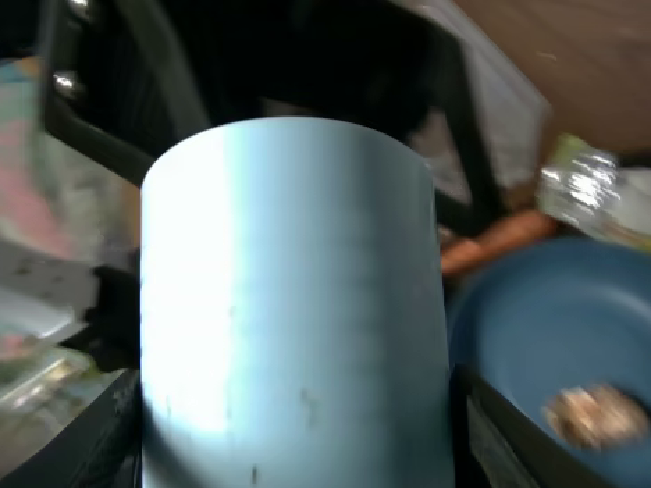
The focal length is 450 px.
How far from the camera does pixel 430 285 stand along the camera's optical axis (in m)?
0.089

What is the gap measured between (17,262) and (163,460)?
373mm

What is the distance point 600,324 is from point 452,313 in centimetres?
12.4

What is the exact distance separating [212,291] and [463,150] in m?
0.111

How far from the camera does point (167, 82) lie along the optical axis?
0.300ft

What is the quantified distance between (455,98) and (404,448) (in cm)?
12.3

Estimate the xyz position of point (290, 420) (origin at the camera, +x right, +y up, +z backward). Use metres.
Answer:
(-0.006, -0.028, -0.071)

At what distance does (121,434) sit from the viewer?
0.079 metres

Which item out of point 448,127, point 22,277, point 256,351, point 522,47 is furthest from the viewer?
point 522,47

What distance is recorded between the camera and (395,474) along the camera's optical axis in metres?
0.074

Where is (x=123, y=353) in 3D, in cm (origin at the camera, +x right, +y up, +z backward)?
(-20.3, -11.0, -44.3)

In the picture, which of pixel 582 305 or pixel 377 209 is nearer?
pixel 377 209

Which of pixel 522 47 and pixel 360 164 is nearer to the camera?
pixel 360 164

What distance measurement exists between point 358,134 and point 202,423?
2.20 inches

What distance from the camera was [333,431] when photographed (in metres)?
0.071

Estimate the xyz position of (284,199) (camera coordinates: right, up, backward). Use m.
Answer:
(-0.007, 0.008, -0.076)

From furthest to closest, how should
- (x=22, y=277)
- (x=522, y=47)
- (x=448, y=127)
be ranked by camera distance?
(x=522, y=47) > (x=22, y=277) > (x=448, y=127)

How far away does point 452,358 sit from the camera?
1.325ft

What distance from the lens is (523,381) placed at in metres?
0.396

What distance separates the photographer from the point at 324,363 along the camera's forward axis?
72 millimetres

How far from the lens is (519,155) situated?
0.465 metres

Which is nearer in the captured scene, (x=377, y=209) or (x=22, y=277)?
(x=377, y=209)

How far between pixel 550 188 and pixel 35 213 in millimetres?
950
